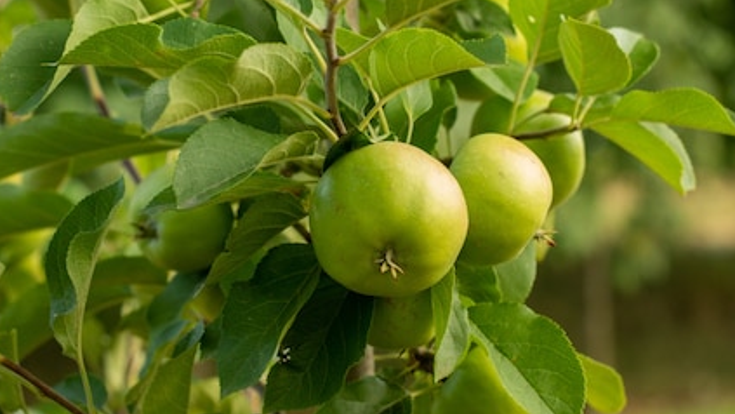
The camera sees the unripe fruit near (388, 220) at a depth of 71.7 cm.
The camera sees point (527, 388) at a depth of 77.1 cm.
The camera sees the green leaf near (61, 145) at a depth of 91.4 cm.
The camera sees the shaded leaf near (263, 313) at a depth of 78.7 cm.
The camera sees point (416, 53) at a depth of 73.7 cm.
